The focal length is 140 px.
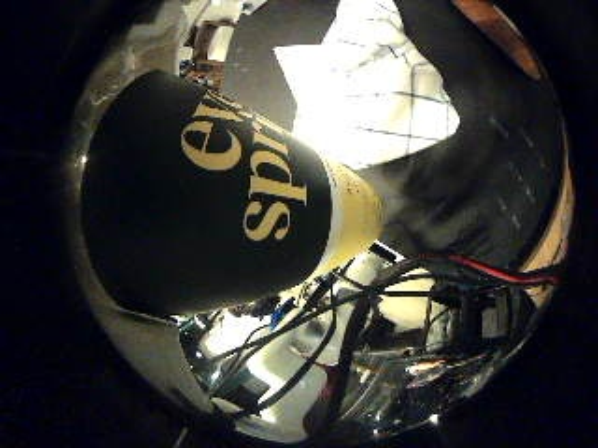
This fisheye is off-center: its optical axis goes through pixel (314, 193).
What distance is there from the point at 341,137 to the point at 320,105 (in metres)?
0.082

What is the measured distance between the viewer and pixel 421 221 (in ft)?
0.756

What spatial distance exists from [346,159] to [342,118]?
2.90 inches

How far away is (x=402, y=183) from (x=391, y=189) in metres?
0.024

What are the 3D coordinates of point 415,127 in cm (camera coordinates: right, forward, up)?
(13.0, 15.6, 8.5)

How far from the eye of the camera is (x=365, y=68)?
17.0cm

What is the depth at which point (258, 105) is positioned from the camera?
36.1 cm

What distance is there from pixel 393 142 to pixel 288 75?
0.285 meters

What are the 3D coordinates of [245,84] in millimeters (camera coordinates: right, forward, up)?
(-250, 366, 359)

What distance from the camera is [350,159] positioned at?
0.238 meters

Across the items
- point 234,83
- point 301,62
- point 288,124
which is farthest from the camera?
point 234,83

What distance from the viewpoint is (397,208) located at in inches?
9.91

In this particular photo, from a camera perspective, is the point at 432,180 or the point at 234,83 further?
the point at 234,83

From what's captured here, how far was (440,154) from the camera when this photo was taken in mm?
180

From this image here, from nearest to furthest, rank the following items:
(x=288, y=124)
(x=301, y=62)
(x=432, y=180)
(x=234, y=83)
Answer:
1. (x=432, y=180)
2. (x=301, y=62)
3. (x=288, y=124)
4. (x=234, y=83)

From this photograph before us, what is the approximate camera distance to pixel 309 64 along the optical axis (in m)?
0.232

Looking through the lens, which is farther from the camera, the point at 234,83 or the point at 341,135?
the point at 234,83

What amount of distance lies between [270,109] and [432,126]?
37.7 centimetres

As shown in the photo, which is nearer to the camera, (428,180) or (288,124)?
(428,180)

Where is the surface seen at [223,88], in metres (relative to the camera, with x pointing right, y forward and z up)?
(-0.422, 0.444, 0.447)

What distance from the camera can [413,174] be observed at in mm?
216

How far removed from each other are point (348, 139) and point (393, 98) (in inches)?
3.85

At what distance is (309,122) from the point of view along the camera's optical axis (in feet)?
0.902
